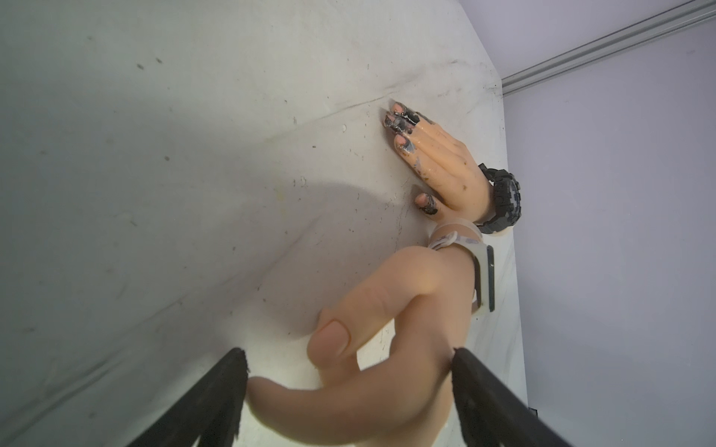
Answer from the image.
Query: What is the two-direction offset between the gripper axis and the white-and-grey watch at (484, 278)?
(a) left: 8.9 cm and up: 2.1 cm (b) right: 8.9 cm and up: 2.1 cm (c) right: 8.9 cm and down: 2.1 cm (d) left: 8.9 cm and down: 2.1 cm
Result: (c) right: 8.9 cm and down: 2.1 cm
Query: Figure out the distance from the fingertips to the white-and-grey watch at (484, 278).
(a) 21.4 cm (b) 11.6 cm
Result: (b) 11.6 cm
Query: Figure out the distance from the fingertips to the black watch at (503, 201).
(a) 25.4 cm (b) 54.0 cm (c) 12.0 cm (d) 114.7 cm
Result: (a) 25.4 cm
